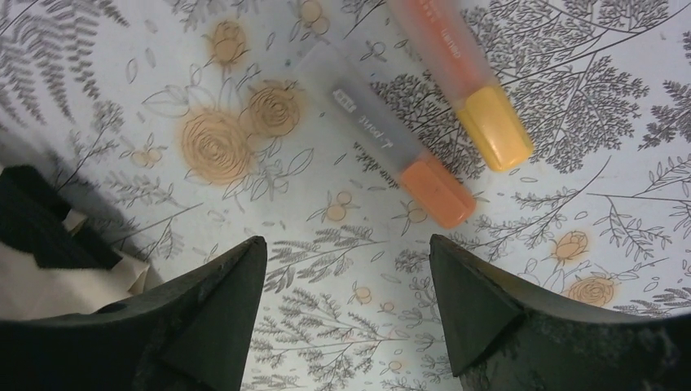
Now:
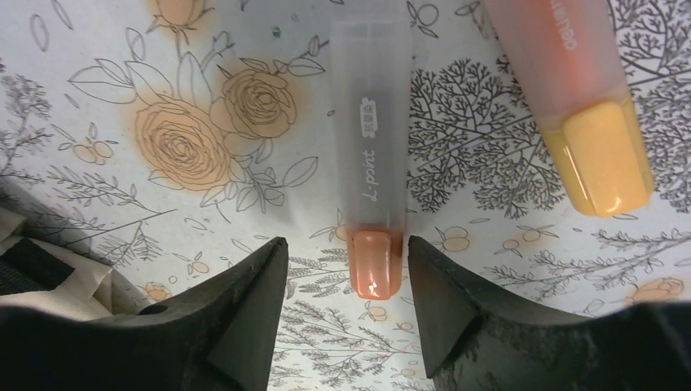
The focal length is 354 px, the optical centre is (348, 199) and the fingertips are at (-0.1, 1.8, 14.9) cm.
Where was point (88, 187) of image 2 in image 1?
[134, 189]
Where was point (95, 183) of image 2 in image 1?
[142, 184]
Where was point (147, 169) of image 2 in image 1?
[184, 169]
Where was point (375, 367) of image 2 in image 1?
[365, 363]
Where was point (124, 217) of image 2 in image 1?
[157, 214]
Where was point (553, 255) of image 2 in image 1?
[489, 219]
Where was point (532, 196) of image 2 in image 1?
[463, 168]
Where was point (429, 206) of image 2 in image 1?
[393, 183]
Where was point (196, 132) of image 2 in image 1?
[227, 135]
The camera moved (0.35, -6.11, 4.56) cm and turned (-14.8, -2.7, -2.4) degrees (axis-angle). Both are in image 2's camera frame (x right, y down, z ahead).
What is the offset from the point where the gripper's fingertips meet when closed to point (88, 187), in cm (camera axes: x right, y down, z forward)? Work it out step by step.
In image 1: (134, 189)
Lens distortion: small
Without the rotation = (134, 189) rotated by (14.8, 2.7, 2.4) degrees = (150, 87)
Shift in y = 87 - 187 = -100 px
Pixels from centre = 87 - 199 = -112 px
Depth = (focal length * move down - pixels from centre * move ahead) / shift = (354 * (-6.11) - (-112) * 4.56) / (-100) = (-2162.94 - (-510.72)) / (-100) = -1652.22 / (-100) = 16.5 cm
Right of the camera ≈ -12.3 cm
Down from the camera ≈ -0.6 cm
From the fingertips = (right, down, depth) - fingertips = (-12.3, -0.6, 16.5) - (-0.1, 1.8, 14.9) = (-12.2, -2.4, 1.6) cm
Between the fingers? no
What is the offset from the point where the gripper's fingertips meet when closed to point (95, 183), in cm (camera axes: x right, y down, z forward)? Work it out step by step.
In image 1: (142, 184)
Lens distortion: small
Without the rotation = (142, 184) rotated by (14.8, 2.7, 2.4) degrees = (157, 82)
Shift in y = 82 - 183 = -101 px
Pixels from centre = 82 - 199 = -117 px
Depth = (focal length * move down - pixels from centre * move ahead) / shift = (354 * (-6.11) - (-117) * 4.56) / (-101) = (-2162.94 - (-533.52)) / (-101) = -1629.42 / (-101) = 16.1 cm
Right of the camera ≈ -11.7 cm
Down from the camera ≈ -0.7 cm
From the fingertips = (right, down, depth) - fingertips = (-11.7, -0.7, 16.1) - (-0.1, 1.8, 14.9) = (-11.6, -2.5, 1.2) cm
Between the fingers? no
